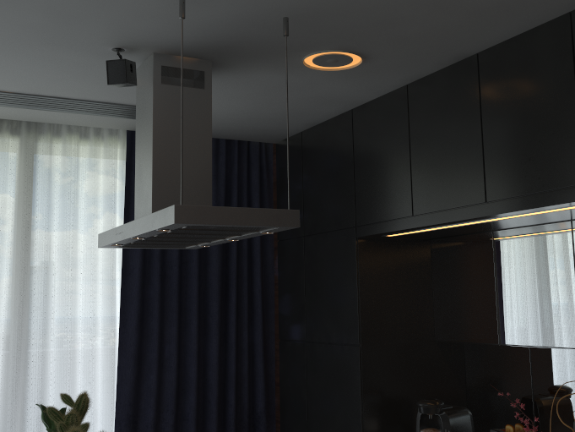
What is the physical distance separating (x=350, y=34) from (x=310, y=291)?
1.83 meters

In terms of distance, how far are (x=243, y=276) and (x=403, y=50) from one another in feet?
6.71

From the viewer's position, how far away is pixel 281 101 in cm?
376

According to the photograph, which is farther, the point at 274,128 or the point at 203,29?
the point at 274,128

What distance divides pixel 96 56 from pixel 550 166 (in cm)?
183

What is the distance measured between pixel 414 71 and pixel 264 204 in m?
1.71

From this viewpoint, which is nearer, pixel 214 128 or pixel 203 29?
pixel 203 29

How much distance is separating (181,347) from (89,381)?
0.54 metres

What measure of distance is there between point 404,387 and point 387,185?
107cm

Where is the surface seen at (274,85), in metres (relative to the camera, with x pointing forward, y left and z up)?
(3.49, 0.06, 0.61)

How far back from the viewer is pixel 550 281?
3.26 meters

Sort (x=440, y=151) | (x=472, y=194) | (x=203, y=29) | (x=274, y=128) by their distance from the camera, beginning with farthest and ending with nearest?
(x=274, y=128)
(x=440, y=151)
(x=472, y=194)
(x=203, y=29)

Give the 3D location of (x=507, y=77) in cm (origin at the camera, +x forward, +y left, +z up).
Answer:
(287, -86, 54)

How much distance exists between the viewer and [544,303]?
3.30 metres

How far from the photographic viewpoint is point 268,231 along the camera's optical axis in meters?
2.67

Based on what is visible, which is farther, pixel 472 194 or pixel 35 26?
pixel 472 194

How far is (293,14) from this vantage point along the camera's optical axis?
2618 mm

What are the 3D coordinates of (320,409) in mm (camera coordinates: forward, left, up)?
(4109, -182, -1053)

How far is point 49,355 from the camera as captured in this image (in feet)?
13.6

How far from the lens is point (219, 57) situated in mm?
3069

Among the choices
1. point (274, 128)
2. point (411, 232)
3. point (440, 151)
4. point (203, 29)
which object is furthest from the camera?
point (274, 128)

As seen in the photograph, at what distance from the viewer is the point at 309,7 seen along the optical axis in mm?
2549

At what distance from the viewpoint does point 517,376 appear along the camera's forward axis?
3.70 meters
